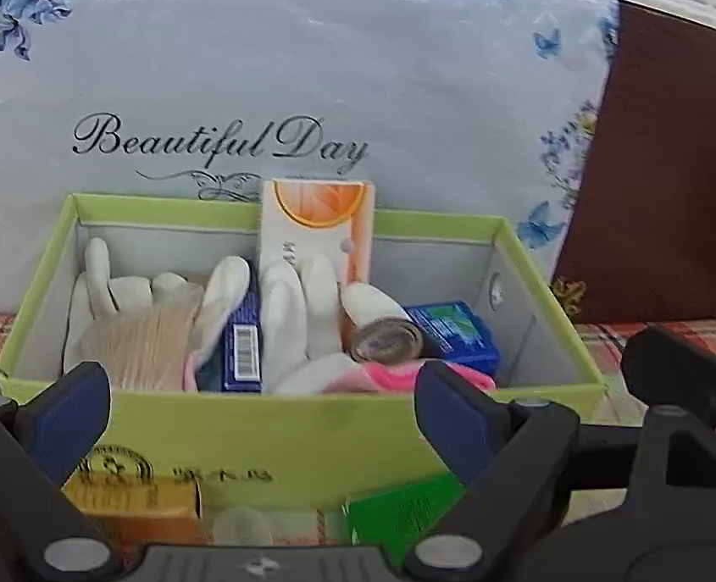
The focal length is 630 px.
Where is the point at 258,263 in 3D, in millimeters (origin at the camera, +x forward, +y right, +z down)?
(363, -58, -16)

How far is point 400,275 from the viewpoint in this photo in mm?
413

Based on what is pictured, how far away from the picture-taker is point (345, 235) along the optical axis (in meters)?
0.366

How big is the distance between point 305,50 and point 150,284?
0.162 metres

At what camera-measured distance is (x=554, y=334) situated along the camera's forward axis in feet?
1.086

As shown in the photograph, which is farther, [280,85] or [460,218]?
[460,218]

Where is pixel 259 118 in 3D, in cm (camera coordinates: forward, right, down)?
(34.2, -5.4, -9.7)

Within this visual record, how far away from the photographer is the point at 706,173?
427 mm

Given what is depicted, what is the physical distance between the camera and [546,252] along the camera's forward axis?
43.7 centimetres

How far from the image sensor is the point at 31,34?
0.934ft

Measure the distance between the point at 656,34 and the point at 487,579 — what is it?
397 millimetres

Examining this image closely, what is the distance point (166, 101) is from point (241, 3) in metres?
0.069

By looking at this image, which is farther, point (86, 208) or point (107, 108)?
point (86, 208)

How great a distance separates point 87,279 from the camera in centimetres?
35.2

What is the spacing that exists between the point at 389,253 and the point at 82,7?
0.237 metres

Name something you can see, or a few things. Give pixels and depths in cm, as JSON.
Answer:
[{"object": "tape roll", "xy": [382, 341], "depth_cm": 32.3}, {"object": "orange packet", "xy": [134, 499], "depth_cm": 26.1}, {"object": "green box", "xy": [313, 429], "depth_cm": 26.5}, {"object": "green packet", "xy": [404, 507], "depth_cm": 29.1}, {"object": "orange-white carton", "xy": [313, 228], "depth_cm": 36.0}, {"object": "blue mint tin", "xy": [457, 329], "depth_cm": 35.2}]

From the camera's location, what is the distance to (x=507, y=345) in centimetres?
38.6

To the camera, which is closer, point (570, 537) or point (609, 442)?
point (570, 537)
